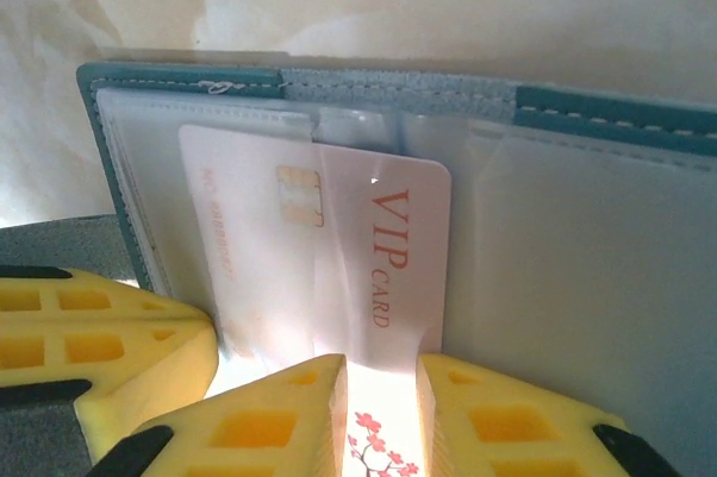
Q: To get the wallet at x=619, y=117 over to the card at x=347, y=253, would it have to go right or left in the image?
(a) left
(b) right
A: (a) left
Q: Approaching the wallet at x=619, y=117: gripper up or down in frame?
(a) up
(b) down
A: (a) up
